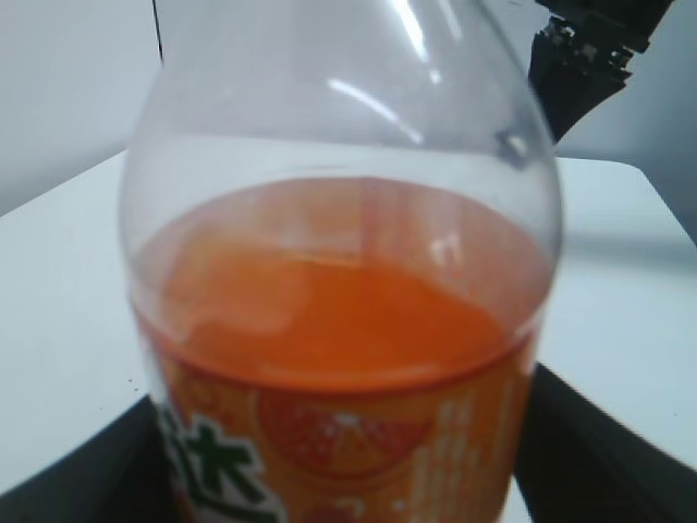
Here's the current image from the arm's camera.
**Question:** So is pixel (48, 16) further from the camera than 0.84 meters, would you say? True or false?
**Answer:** false

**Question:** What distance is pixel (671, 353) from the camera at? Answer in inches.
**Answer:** 11.6 inches

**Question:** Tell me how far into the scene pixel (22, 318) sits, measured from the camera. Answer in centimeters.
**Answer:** 30.7 centimeters

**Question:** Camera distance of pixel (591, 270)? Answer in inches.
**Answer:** 14.6 inches

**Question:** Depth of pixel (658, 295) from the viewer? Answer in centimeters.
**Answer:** 34.5 centimeters

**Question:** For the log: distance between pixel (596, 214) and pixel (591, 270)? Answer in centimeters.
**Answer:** 9.9 centimeters

